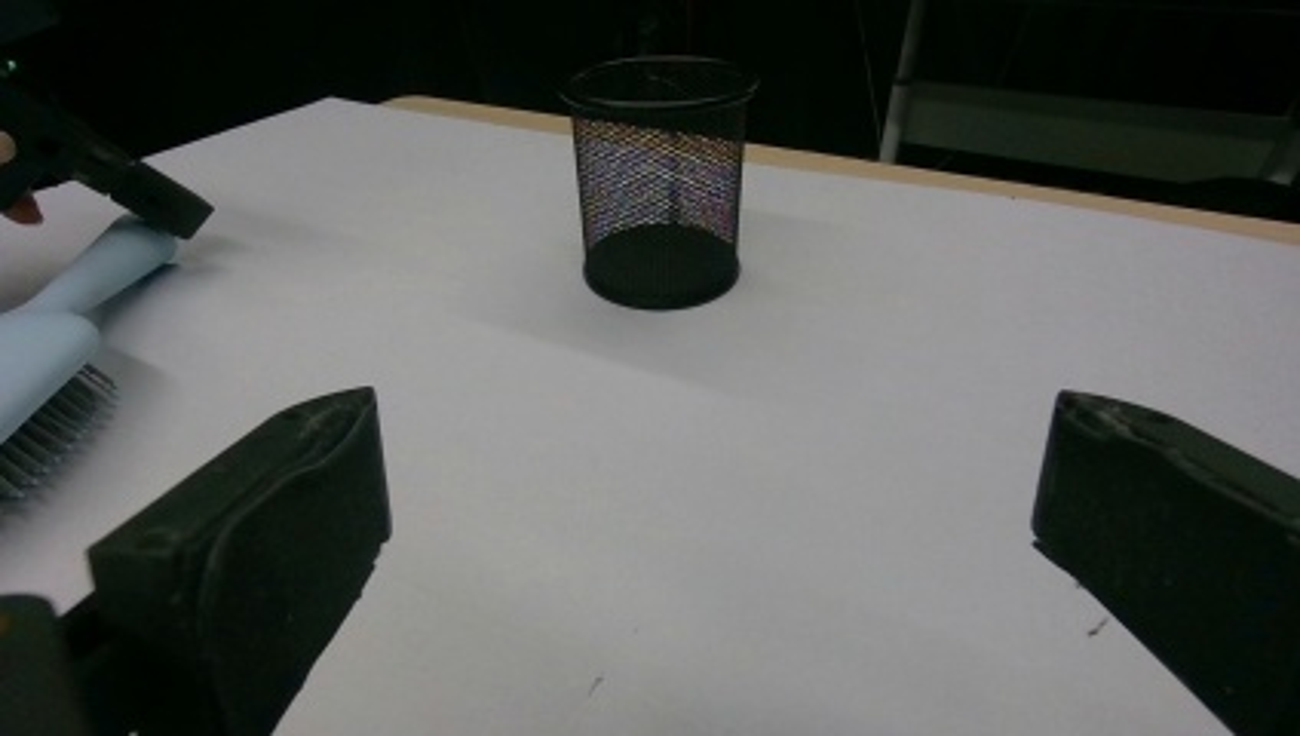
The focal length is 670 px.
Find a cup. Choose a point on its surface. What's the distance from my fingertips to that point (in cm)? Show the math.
Where the fingertips would meet: pixel (701, 405), depth ≈ 11.2 cm
Cup: pixel (657, 105), depth ≈ 26.9 cm
Forward = object depth - fingertip depth = 26.9 - 11.2 = 15.7 cm
Right of the fingertips ≈ -0.5 cm
Down from the fingertips ≈ -11.2 cm
Total distance = √(forward² + right² + down²) = √(15.7² + (-0.5)² + (-11.2)²) = 19.3 cm
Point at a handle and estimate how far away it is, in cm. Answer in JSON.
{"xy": [133, 249], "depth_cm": 34.3}
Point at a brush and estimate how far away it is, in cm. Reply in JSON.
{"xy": [56, 394], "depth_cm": 25.5}
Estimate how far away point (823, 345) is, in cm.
30.1
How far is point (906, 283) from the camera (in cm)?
34.2
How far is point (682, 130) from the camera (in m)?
0.278
